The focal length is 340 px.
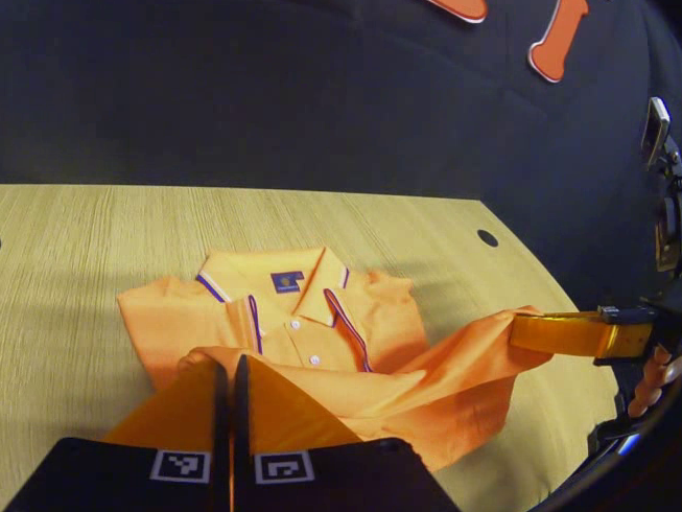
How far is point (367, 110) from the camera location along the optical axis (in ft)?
1.470

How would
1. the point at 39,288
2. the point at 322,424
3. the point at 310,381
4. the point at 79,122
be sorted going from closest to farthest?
1. the point at 322,424
2. the point at 310,381
3. the point at 39,288
4. the point at 79,122

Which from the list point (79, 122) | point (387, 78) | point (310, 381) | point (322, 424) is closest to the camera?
point (322, 424)

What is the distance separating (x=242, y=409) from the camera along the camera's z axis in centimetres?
10.2

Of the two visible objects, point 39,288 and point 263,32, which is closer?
point 39,288

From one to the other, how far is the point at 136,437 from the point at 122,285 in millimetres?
263

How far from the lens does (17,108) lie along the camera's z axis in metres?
0.211

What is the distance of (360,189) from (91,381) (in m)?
0.518

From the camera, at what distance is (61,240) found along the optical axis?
278 mm

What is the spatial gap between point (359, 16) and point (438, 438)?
515mm

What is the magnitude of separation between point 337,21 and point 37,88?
1.235 ft

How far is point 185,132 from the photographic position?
0.357m

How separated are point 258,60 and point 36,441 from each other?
19.18 inches

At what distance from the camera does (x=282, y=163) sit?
0.468 meters

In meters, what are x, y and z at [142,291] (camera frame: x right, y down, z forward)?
(-0.188, 0.043, 0.280)

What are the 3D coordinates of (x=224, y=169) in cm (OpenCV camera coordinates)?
(-16.1, -13.8, 43.3)

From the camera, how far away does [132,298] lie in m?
0.268

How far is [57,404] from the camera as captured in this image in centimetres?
16.7

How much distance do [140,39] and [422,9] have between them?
1.222 feet

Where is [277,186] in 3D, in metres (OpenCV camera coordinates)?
(-0.097, -0.122, 0.502)

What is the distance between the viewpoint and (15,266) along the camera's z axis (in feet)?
0.735

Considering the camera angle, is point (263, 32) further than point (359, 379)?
Yes

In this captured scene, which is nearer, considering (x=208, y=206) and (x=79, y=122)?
(x=79, y=122)
